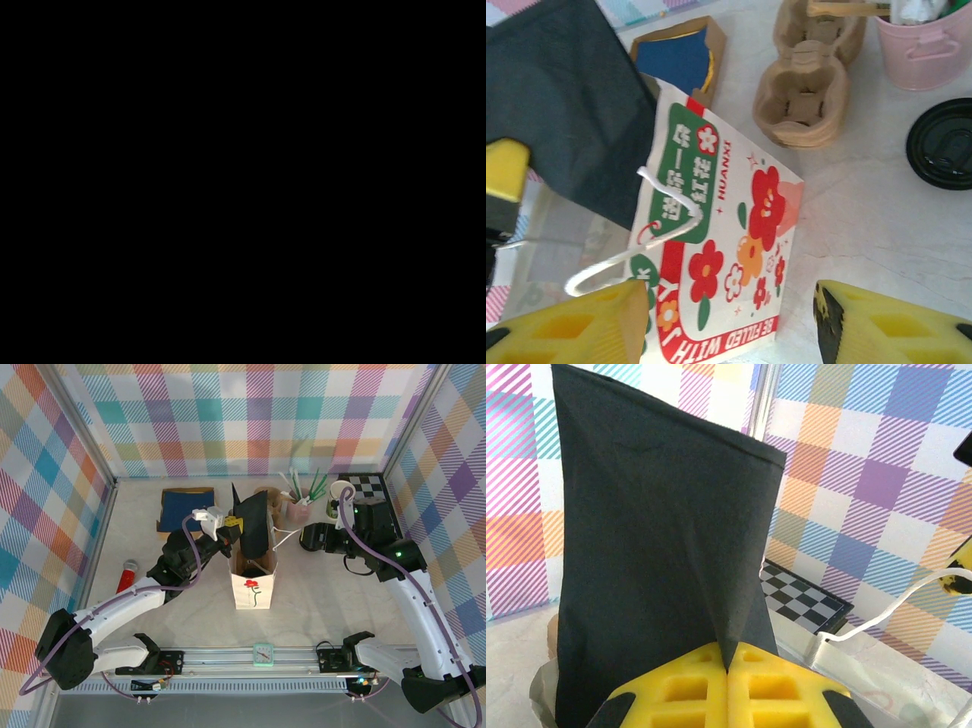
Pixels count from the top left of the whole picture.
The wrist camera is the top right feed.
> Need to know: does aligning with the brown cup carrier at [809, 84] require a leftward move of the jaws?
No
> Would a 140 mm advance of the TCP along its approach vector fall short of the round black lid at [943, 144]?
Yes
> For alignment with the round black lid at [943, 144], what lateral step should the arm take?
Right: 226 mm
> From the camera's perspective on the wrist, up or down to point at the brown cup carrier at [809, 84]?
Up
